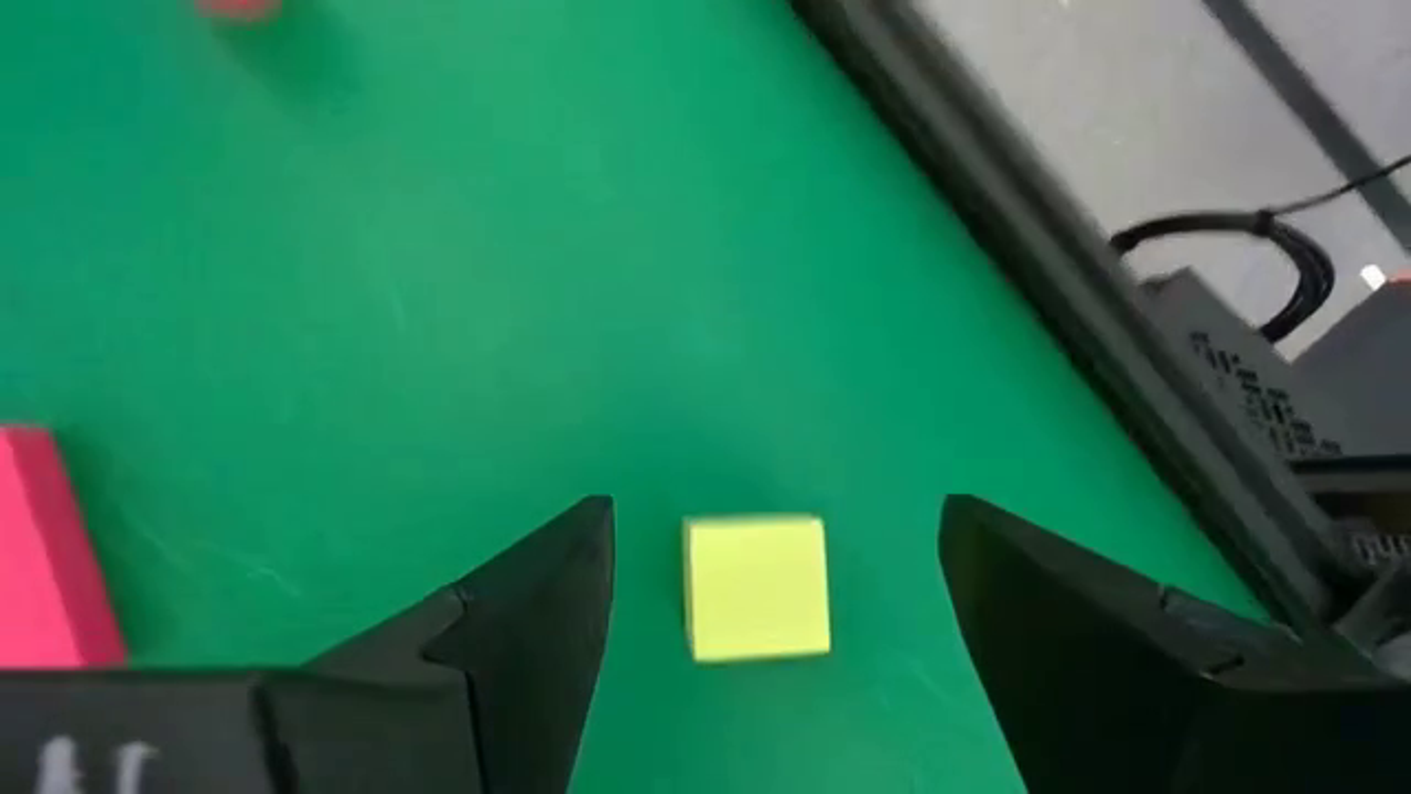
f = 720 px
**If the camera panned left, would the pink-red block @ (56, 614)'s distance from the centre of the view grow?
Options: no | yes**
no

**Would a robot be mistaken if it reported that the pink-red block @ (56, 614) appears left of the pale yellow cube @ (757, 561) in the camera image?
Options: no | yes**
no

